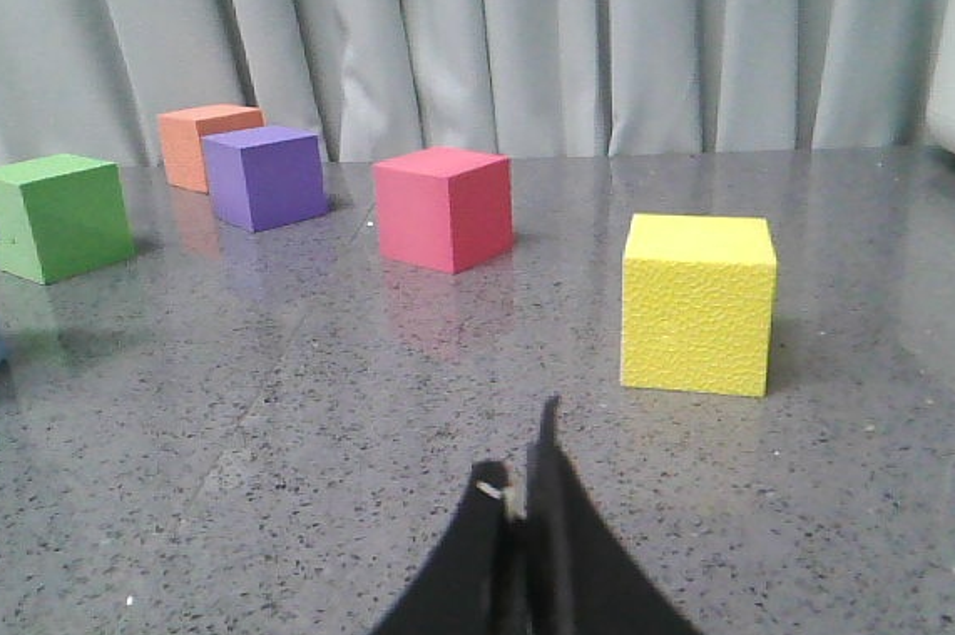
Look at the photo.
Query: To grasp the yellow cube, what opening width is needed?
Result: About 5.9 centimeters.
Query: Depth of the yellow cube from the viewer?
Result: About 33.2 centimeters.
